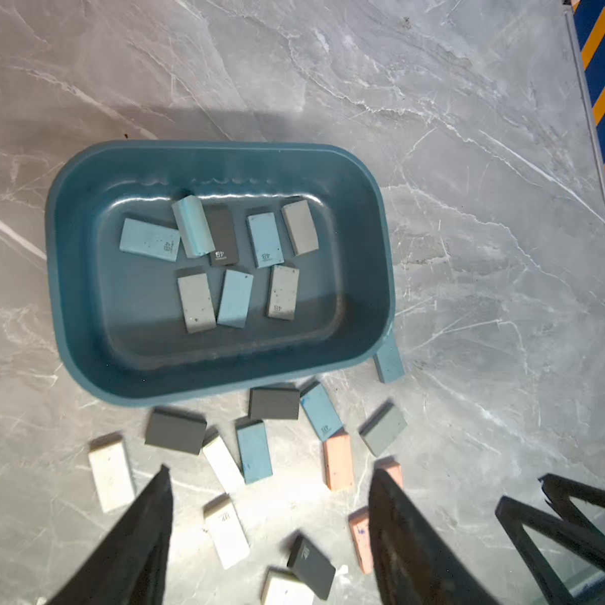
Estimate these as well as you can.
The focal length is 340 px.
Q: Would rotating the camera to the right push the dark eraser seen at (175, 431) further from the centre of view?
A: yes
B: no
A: A
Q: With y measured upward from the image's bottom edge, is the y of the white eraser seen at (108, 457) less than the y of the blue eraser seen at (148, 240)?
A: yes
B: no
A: A
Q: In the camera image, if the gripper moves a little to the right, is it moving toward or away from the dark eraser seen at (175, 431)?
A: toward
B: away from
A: B
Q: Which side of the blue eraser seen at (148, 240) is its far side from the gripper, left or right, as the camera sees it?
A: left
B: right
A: A
